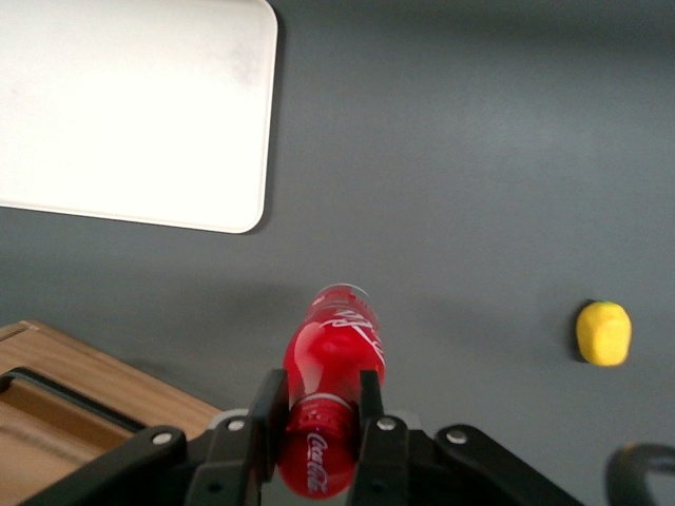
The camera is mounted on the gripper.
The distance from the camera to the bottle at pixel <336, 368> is 17.3cm.
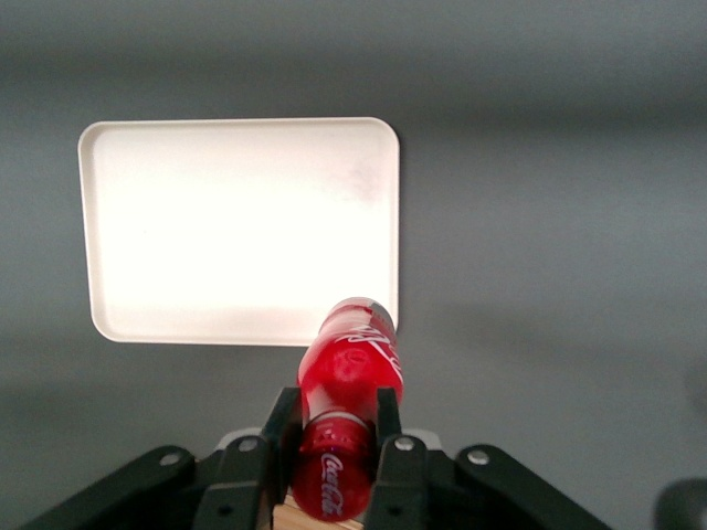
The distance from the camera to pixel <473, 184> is 48.8cm.
